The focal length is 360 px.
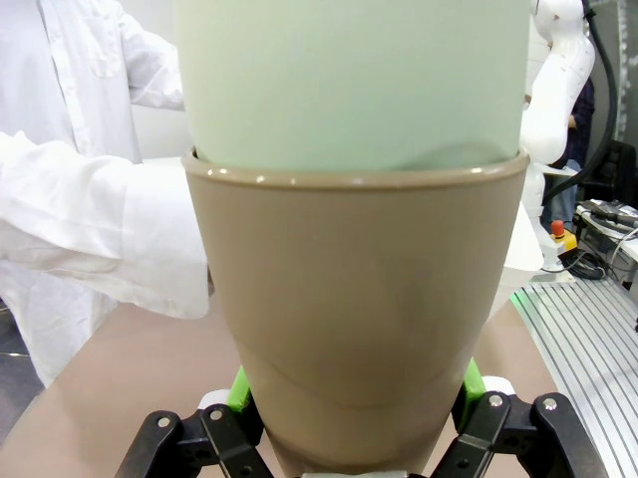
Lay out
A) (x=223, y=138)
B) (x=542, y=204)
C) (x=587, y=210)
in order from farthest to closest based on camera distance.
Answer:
(x=587, y=210) > (x=542, y=204) > (x=223, y=138)

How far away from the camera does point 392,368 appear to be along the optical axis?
0.073 metres

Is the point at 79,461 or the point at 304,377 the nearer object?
the point at 304,377

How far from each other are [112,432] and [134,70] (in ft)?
1.845

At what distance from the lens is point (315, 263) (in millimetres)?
62

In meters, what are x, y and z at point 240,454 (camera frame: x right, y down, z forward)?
(-0.020, 0.052, 0.078)

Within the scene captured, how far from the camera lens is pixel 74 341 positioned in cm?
44.0

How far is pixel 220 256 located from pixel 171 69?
630 mm

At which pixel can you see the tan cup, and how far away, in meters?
(354, 319), 0.066 meters

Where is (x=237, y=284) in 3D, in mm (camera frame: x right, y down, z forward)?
(-17, 8, 72)

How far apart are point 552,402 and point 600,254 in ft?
3.767

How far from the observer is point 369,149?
0.056 meters

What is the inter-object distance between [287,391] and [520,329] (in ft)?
1.487

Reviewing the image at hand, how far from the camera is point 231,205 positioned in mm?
62

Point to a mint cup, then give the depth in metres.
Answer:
(349, 80), 0.052 metres

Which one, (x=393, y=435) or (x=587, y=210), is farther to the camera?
(x=587, y=210)

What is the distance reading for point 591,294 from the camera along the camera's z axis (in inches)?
28.41

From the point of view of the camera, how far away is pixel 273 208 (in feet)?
0.192

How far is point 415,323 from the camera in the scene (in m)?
0.068
